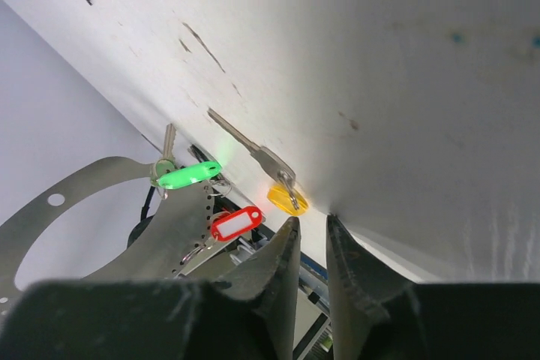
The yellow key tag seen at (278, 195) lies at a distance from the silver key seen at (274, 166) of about 32 mm.
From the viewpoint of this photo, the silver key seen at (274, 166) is 142 mm away.
